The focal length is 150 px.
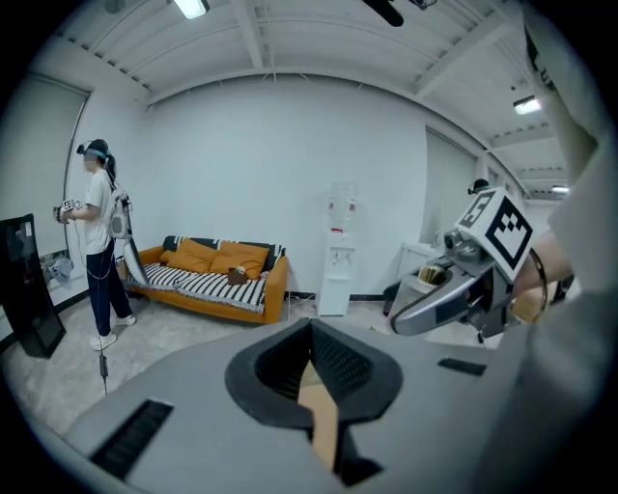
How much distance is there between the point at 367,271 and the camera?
175.0cm

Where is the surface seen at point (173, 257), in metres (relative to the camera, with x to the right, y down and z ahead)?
(-1.550, 0.117, 1.304)

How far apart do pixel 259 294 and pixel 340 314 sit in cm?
91.3

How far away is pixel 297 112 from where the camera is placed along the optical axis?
4.313 ft

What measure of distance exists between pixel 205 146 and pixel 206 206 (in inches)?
30.22

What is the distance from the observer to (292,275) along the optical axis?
1.723 metres

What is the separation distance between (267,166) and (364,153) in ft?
3.597

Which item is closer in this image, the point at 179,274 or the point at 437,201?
the point at 179,274

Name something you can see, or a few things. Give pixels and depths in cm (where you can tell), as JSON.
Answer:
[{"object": "standing person", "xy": [97, 251]}, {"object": "orange sofa", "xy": [212, 275], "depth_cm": 125.3}]

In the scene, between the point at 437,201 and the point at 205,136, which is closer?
the point at 205,136

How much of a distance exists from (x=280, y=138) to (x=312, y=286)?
1.766m

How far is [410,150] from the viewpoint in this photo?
4.723ft

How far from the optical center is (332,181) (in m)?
1.508

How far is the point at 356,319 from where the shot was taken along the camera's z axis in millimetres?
1480

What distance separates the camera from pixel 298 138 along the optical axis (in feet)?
4.557

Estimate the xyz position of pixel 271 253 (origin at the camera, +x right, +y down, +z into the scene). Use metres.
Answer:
(-0.412, 0.070, 1.560)

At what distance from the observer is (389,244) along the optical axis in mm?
1685

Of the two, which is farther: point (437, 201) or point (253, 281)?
point (437, 201)
